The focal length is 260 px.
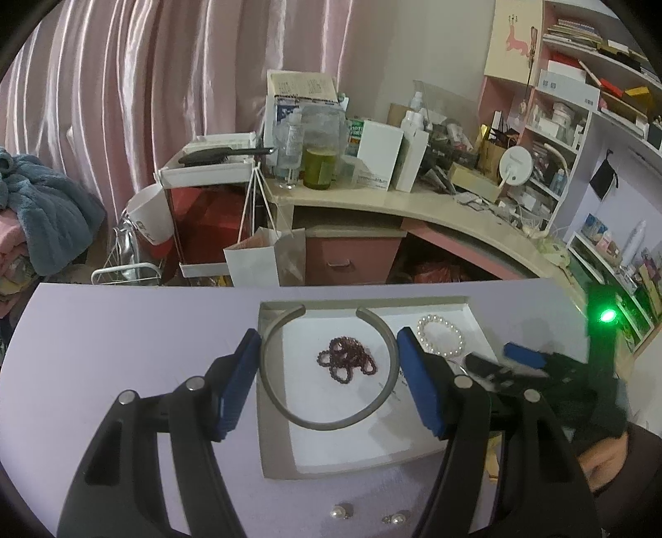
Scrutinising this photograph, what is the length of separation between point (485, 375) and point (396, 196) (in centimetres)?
60.2

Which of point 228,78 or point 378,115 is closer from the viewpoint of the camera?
point 228,78

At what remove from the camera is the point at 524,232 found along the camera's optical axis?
0.71m

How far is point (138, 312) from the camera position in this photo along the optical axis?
254mm

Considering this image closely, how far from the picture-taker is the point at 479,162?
0.93m

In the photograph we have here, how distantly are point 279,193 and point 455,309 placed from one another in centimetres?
44.2

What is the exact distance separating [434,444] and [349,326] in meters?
0.17

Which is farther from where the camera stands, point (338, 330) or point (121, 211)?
point (121, 211)

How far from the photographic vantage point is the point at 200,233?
53.6cm

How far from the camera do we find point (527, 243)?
657 mm

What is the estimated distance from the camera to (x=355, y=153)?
63.8 cm

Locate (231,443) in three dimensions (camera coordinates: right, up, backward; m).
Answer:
(-0.087, -0.153, -0.176)

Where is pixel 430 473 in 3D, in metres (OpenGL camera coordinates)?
(0.096, -0.194, -0.171)

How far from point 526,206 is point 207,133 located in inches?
47.77

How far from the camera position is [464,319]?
333mm

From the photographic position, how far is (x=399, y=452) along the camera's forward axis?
18.9 cm

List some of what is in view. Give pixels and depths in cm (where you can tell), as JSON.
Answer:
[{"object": "grey cuff", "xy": [331, 424]}, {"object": "smooth lilac counter", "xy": [124, 331], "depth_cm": 22.9}]

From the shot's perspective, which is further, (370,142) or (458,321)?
(370,142)
